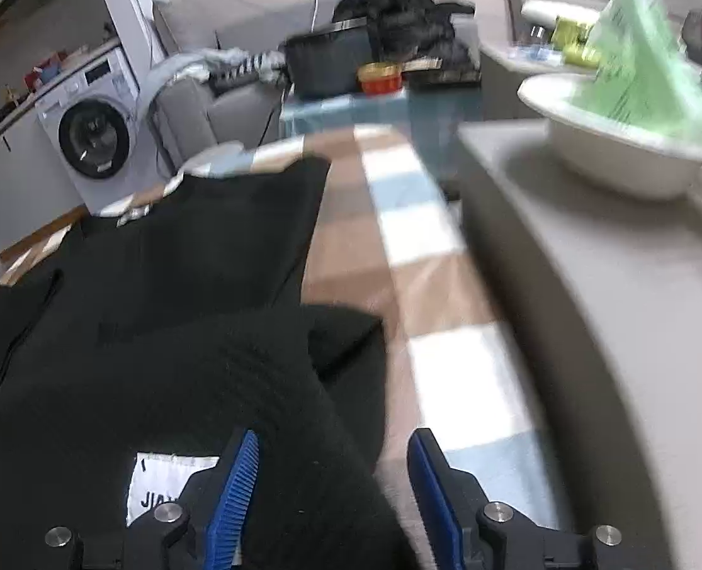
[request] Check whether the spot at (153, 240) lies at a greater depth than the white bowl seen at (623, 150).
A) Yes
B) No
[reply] A
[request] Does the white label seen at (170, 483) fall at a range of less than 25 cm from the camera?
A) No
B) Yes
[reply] B
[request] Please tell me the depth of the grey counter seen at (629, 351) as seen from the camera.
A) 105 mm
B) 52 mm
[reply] A
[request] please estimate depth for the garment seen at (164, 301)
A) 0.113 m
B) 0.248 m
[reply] B
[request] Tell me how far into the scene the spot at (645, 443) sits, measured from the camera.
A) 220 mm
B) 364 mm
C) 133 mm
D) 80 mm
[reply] D
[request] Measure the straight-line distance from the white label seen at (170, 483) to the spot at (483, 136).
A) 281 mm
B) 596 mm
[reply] A
